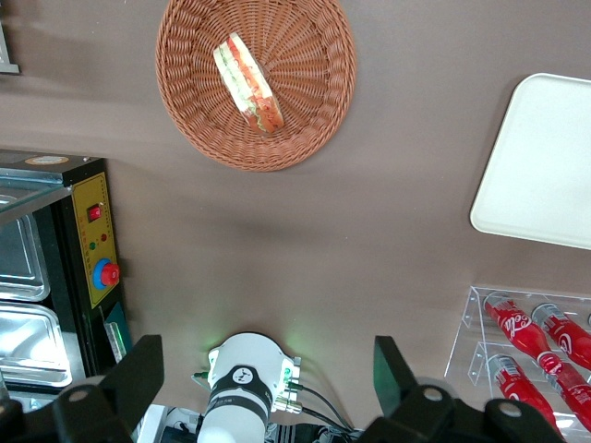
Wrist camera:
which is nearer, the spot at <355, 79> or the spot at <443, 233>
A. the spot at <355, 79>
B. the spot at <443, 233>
A. the spot at <355, 79>

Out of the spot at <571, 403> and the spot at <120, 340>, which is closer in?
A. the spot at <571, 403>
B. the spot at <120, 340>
A. the spot at <571, 403>

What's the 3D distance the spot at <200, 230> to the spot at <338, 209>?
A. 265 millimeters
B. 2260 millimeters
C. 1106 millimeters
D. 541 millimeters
A. 265 millimeters

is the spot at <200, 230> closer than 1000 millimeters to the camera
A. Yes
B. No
A. Yes

